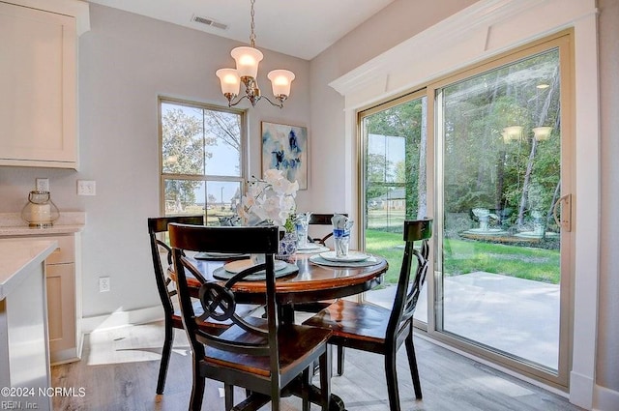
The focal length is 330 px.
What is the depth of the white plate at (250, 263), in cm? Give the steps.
Edges: (223, 267), (287, 263)
Physical size ≈ 29.1 cm
Size in pixels = √((287 − 223)² + (267 − 263)²) = 64 px
Distance = focal length × physical size / size in pixels = 330 × 29.1 / 64 = 150.0 cm
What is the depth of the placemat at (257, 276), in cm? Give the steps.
Edges: (212, 275), (298, 270)
Physical size ≈ 35.9 cm
Size in pixels = √((298 − 212)² + (275 − 270)²) = 86 px
Distance = focal length × physical size / size in pixels = 330 × 35.9 / 86 = 137.8 cm
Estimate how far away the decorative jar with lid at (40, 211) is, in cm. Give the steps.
Edges: (21, 211), (59, 210)
Physical size ≈ 28.8 cm
Size in pixels = √((59 − 21)² + (211 − 210)²) = 38 px
Distance = focal length × physical size / size in pixels = 330 × 28.8 / 38 = 250.1 cm
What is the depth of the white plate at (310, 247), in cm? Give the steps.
Edges: (297, 246), (322, 246)
Physical size ≈ 16.3 cm
Size in pixels = 322 − 297 = 25 px
Distance = focal length × physical size / size in pixels = 330 × 16.3 / 25 = 215.2 cm
